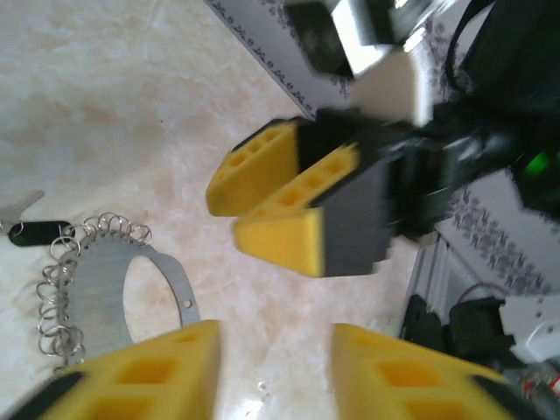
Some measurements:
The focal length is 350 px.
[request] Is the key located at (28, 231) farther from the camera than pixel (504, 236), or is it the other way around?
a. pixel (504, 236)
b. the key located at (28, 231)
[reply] a
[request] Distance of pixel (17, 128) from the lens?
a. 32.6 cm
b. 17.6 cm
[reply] a
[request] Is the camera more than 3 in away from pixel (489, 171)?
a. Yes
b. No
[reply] a
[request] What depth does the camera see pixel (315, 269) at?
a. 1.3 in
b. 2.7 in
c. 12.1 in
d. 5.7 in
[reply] d
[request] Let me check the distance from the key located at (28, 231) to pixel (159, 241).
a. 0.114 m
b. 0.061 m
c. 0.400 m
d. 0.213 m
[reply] a
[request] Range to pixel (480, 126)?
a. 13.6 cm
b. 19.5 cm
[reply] b
